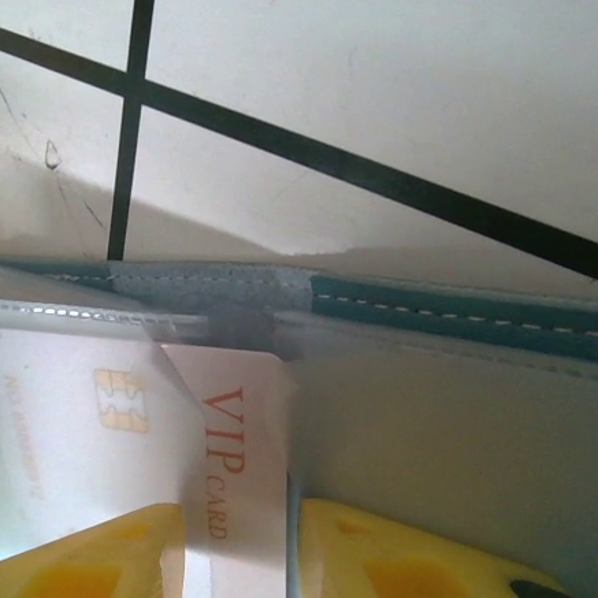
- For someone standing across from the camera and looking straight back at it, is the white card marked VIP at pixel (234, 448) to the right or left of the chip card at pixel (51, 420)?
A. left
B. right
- A
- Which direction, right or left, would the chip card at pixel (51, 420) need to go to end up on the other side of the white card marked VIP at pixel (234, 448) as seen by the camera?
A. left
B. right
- B
